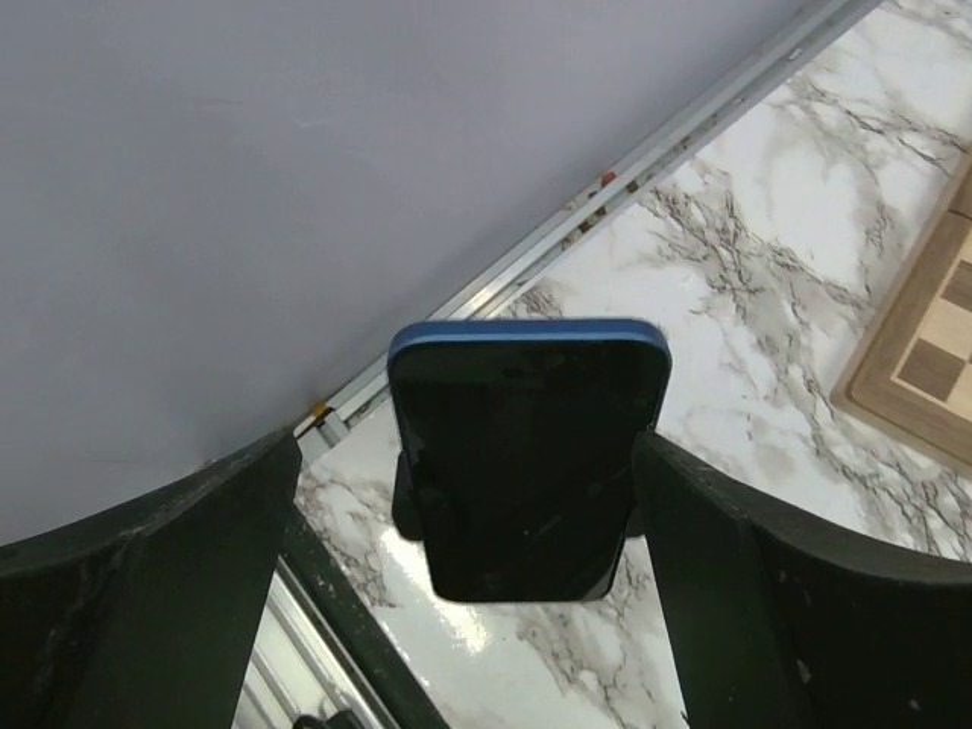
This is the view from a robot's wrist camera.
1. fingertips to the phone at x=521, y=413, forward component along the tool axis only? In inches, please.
roughly 0.3 in
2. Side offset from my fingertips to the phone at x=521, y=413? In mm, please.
14 mm to the right
